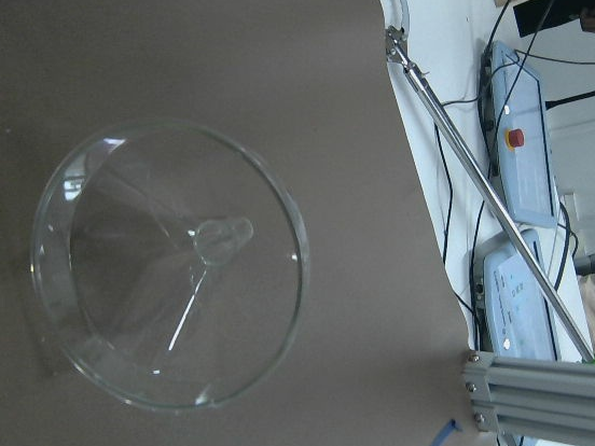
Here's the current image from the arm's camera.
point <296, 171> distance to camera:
35.2 cm
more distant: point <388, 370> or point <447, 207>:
point <447, 207>
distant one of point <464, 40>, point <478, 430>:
point <464, 40>
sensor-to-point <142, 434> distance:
23.3 cm
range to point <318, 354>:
34.3 cm
